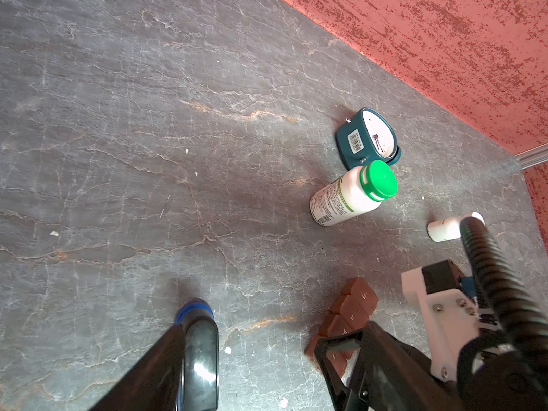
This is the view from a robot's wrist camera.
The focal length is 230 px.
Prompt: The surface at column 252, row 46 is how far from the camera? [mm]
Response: 376 millimetres.

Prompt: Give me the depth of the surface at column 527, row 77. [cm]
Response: 51.9 centimetres.

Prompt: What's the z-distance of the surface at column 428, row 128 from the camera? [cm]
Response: 53.0 centimetres.

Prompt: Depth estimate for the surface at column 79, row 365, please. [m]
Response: 0.187 metres.

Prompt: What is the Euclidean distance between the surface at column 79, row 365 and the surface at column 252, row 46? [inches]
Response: 16.8 inches.

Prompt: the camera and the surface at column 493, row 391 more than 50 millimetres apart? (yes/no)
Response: Yes.

